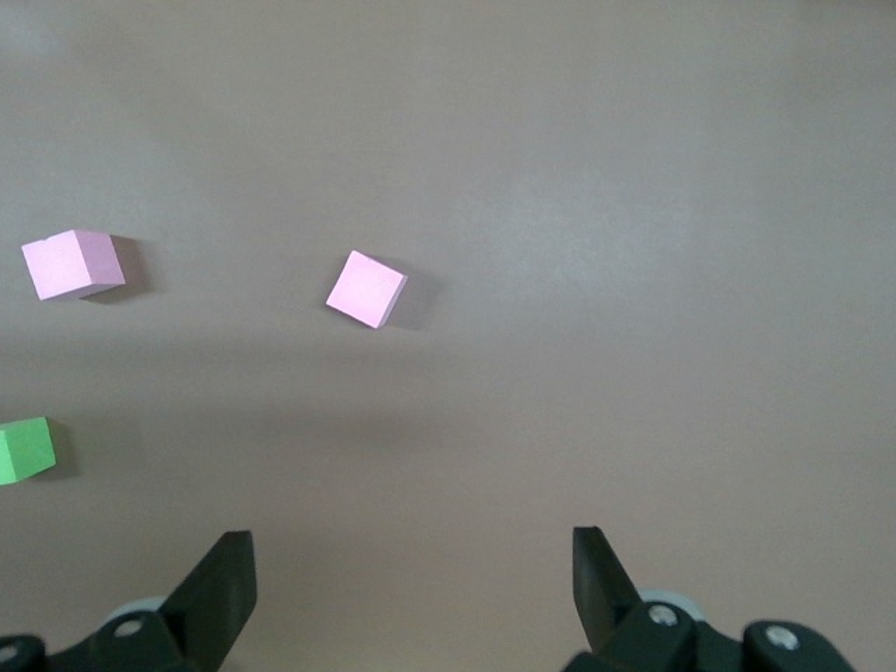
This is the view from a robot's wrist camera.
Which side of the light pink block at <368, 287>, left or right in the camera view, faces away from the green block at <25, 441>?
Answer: right
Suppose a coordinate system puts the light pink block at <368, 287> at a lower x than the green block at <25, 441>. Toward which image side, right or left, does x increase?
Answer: left
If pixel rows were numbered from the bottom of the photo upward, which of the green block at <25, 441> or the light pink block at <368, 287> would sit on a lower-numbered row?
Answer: the green block
